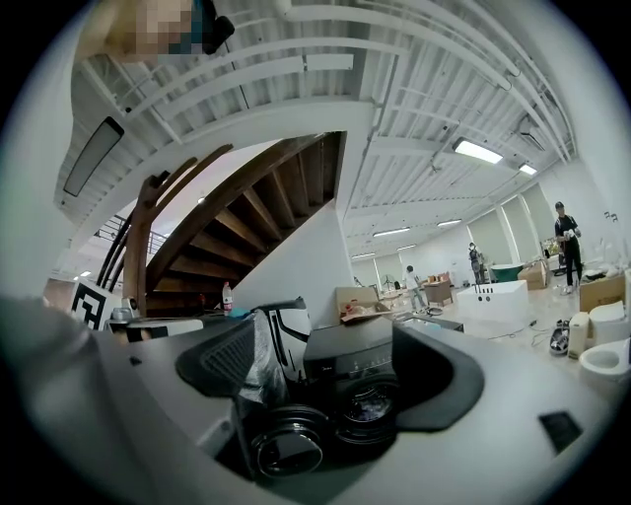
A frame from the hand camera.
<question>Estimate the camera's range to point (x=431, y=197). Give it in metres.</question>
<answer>2.93</answer>
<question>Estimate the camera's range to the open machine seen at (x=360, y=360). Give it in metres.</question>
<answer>0.58</answer>
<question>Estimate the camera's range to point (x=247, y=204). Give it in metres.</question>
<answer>1.13</answer>
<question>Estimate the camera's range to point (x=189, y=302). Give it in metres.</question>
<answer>1.36</answer>
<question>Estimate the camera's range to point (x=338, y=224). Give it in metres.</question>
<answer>2.30</answer>
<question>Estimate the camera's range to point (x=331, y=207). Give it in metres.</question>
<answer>2.35</answer>
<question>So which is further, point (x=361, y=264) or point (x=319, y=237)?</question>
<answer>point (x=361, y=264)</answer>
